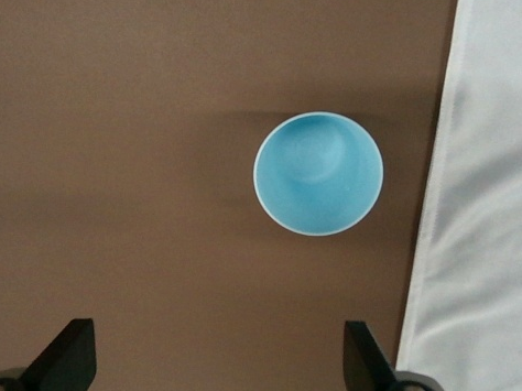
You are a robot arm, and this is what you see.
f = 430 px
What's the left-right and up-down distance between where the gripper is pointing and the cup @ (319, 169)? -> It needs 0.068 m to the right and 0.059 m up.
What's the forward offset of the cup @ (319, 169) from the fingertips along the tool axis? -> The cup @ (319, 169): 0.177 m.
